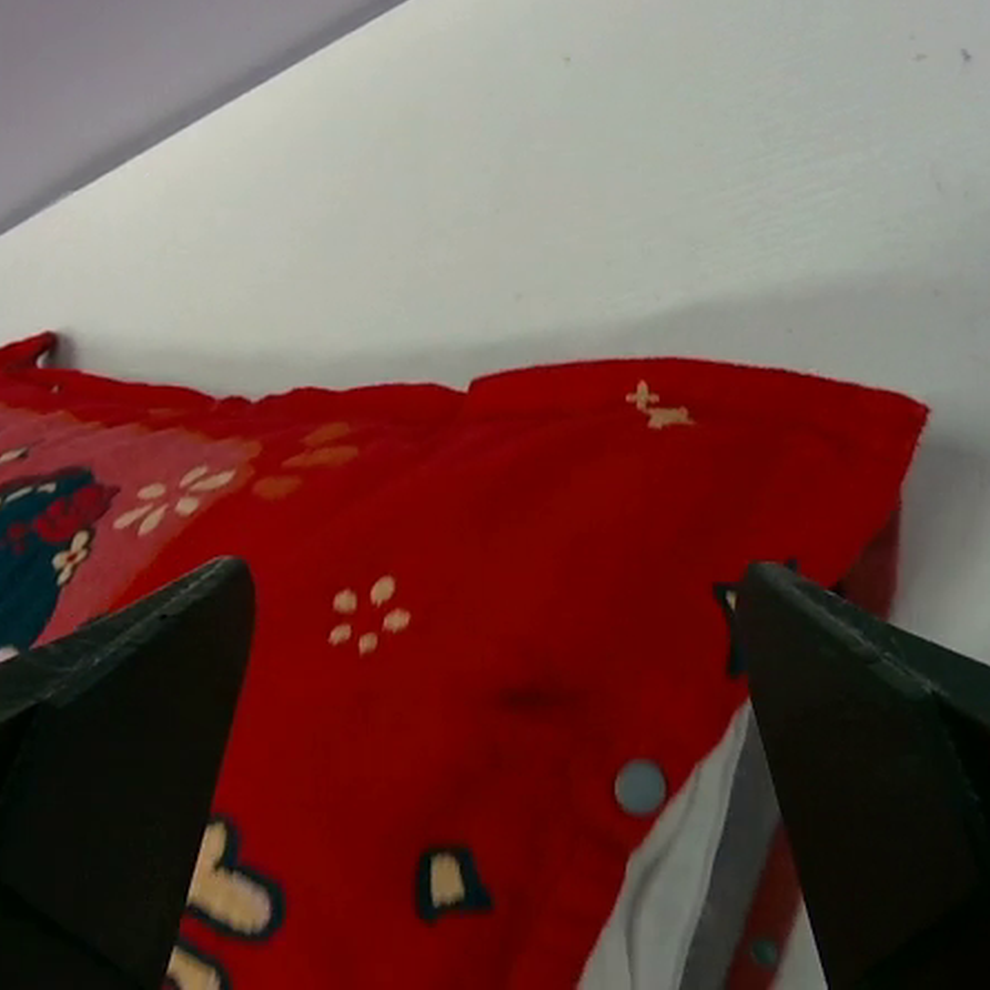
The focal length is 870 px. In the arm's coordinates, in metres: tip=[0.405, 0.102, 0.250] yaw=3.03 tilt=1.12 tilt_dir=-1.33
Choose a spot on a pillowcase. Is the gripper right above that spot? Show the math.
Pillowcase: at (496, 667)
Where the gripper would land: (823, 562)
Error right in the picture ≈ -0.042 m
Error up in the picture ≈ -0.028 m
Picture right, in the arm's axes = (cos(yaw), sin(yaw)) = (cos(3.03), sin(3.03)) = (-0.994, 0.111)
Picture up, in the arm's axes = (-sin(yaw), cos(yaw)) = (-0.111, -0.994)
Move = error right × picture right + error up × picture up = -0.042 × (-0.994, 0.111) + (-0.028) × (-0.111, -0.994) = (0.045, 0.023) m
Goal = tip + move = (0.405, 0.102) + (0.045, 0.023) = (0.450, 0.125) m
Length of the move = √(0.045² + 0.023²) = 0.051 m
Lined up (within 0.02 m)? 0.051 ≥ 0.02, so no
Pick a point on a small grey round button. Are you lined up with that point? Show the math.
Small grey round button: at (640, 789)
Where the gripper would land: (823, 562)
Error right in the picture ≈ -0.010 m
Error up in the picture ≈ -0.058 m
Picture right, in the arm's axes = (cos(yaw), sin(yaw)) = (cos(3.03), sin(3.03)) = (-0.994, 0.111)
Picture up, in the arm's axes = (-sin(yaw), cos(yaw)) = (-0.111, -0.994)
Move = error right × picture right + error up × picture up = -0.010 × (-0.994, 0.111) + (-0.058) × (-0.111, -0.994) = (0.016, 0.057) m
Goal = tip + move = (0.405, 0.102) + (0.016, 0.057) = (0.421, 0.159) m
Length of the move = √(0.016² + 0.057²) = 0.059 m
Lined up (within 0.02 m)? 0.059 ≥ 0.02, so no
